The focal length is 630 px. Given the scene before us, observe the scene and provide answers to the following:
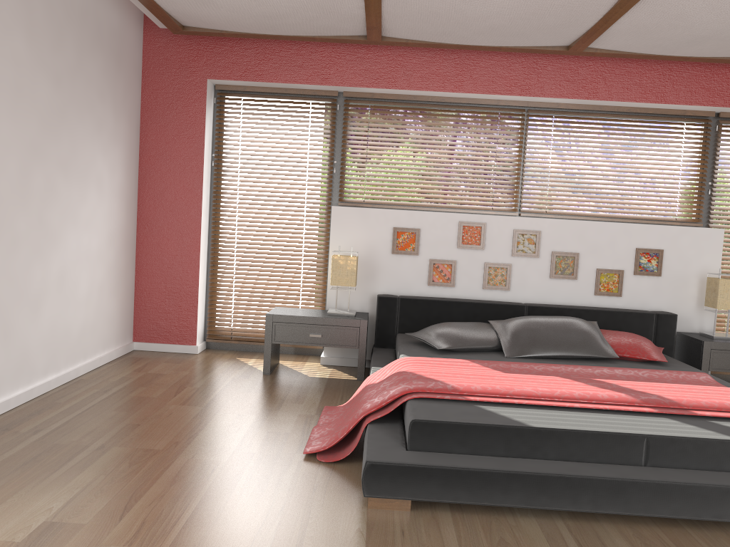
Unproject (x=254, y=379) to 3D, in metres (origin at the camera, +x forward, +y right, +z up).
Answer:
(4.20, -0.73, -0.71)

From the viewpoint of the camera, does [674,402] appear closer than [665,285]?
Yes

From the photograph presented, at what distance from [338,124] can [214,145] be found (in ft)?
3.28

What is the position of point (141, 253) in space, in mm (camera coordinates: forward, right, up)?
(4874, -1723, 151)

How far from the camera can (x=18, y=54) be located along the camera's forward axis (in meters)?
3.18

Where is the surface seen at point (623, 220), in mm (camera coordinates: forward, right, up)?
(4924, 2013, 414)

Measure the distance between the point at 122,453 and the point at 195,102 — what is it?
291cm

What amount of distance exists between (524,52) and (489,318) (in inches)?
75.4

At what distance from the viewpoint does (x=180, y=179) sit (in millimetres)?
4826

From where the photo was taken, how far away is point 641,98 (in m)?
4.70

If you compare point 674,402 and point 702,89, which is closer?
point 674,402

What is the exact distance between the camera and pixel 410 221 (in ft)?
15.4

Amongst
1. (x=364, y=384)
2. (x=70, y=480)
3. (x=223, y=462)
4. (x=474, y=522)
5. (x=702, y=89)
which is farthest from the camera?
(x=702, y=89)

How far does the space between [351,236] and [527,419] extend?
8.01 ft

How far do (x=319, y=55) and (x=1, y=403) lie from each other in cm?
314

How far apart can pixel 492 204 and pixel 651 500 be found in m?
3.04

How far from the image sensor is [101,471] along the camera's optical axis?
8.39ft

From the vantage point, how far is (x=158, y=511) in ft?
7.37

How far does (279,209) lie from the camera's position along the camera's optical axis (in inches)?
197

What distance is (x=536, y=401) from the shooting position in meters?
2.78

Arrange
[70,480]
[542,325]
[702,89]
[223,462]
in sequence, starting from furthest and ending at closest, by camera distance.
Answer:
[702,89] → [542,325] → [223,462] → [70,480]

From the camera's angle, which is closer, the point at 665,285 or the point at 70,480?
the point at 70,480

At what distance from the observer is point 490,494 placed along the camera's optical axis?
7.62ft
